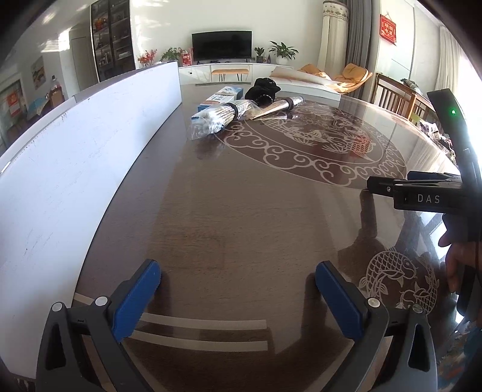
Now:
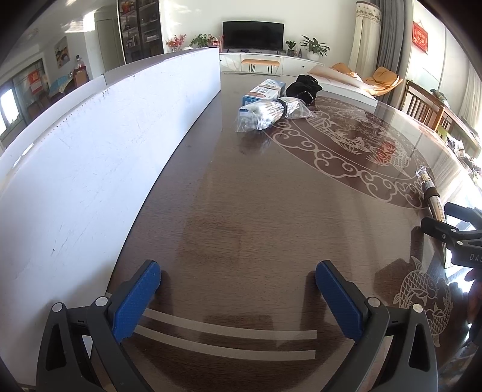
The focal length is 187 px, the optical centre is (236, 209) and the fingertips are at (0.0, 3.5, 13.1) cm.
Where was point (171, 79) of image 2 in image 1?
[125, 97]
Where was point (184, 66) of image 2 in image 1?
[138, 83]
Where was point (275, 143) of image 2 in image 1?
[226, 146]
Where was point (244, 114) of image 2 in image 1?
[195, 121]
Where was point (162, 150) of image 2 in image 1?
[120, 163]
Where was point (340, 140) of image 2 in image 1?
[295, 135]
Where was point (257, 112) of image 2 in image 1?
[207, 117]
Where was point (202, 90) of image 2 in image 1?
[159, 104]
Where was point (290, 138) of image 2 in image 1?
[242, 138]
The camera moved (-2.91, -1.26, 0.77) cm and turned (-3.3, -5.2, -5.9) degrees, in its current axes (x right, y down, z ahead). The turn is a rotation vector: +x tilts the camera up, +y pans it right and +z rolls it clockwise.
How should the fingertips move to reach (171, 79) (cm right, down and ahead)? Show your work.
In image 1: (125, 97)
Lens distortion: too large to triangulate
Depth by eye ≈ 14.3 cm
Right of the camera ≈ -6.3 cm
Down from the camera ≈ -12.8 cm
Offset = (right, down, depth) - fingertips = (-6.3, -12.8, 14.3) - (0.0, 3.5, 13.1) = (-6.3, -16.3, 1.2) cm
Would closing now pinch that exact spot? no
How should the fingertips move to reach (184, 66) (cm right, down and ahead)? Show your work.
In image 1: (138, 83)
Lens distortion: too large to triangulate
Depth by eye ≈ 15.8 cm
Right of the camera ≈ -5.8 cm
Down from the camera ≈ -16.0 cm
Offset = (right, down, depth) - fingertips = (-5.8, -16.0, 15.8) - (0.0, 3.5, 13.1) = (-5.8, -19.5, 2.7) cm
Would closing now pinch that exact spot? no
